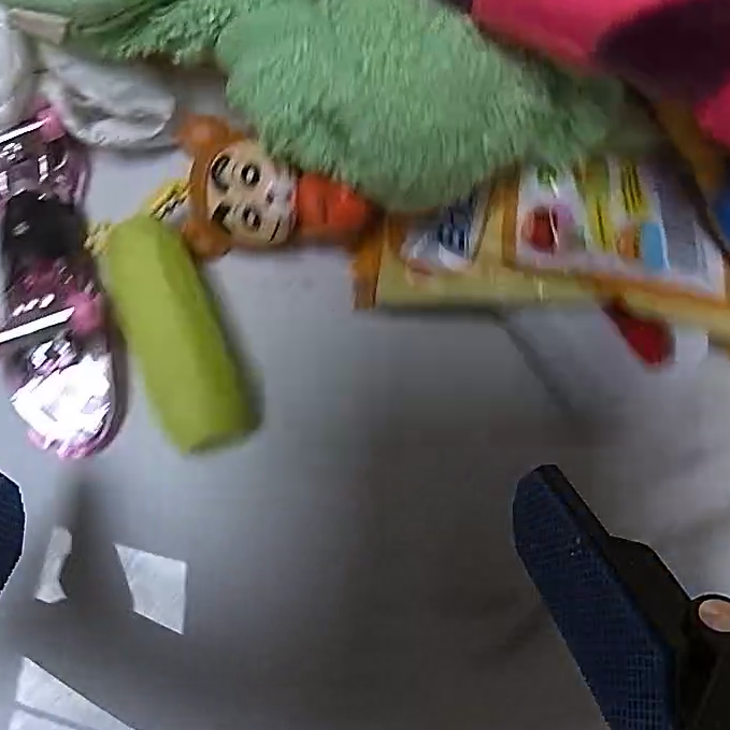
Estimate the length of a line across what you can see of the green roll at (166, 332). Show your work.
True size: about 2.0 cm
Endpoints: (128, 348), (220, 312)
Size in the image = sqrt((220 - 128)^2 + (348 - 312)^2) = 99 px
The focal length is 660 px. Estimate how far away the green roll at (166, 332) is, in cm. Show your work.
Depth = focal length * true size / size in the image = 660 * 2.0 / 99 = 13.3 cm
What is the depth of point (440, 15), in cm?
9.3
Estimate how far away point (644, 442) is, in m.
0.13
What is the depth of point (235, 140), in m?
0.14
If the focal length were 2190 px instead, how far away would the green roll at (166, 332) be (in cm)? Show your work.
Depth = focal length * true size / size in the image = 2190 * 2.0 / 99 = 44.2 cm
